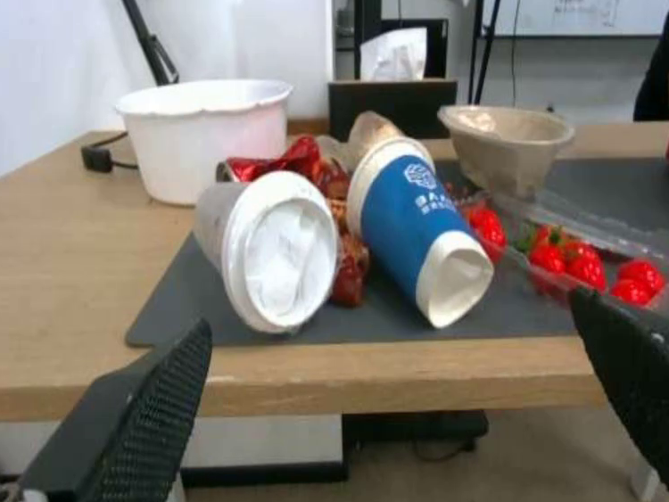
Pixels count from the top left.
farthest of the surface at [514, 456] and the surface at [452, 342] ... the surface at [514, 456]
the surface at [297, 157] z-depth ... 51 cm
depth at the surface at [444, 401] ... 27 cm
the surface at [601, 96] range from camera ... 286 cm
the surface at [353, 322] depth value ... 32 cm
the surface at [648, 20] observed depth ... 252 cm
